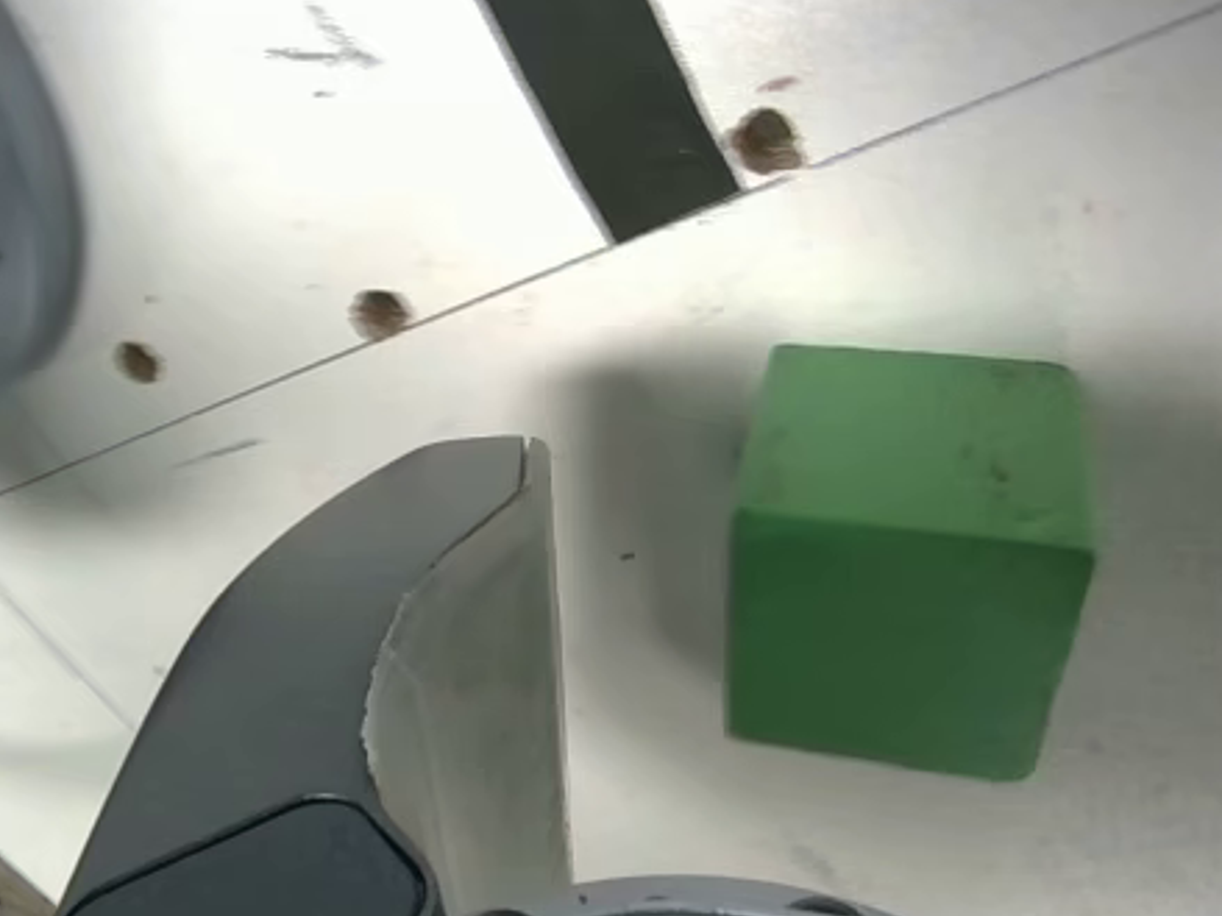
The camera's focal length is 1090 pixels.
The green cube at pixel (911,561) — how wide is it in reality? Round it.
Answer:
4 cm
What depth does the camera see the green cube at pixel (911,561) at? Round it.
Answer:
12 cm
